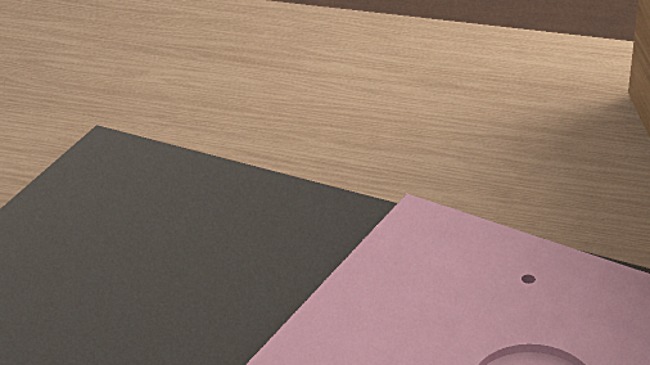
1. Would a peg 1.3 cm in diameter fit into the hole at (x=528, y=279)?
No.
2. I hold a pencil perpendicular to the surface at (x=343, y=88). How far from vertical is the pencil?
About 0 degrees.
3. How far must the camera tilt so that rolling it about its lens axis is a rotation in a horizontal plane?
About 54 degrees.
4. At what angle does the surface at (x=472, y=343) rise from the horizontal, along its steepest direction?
About 0 degrees.
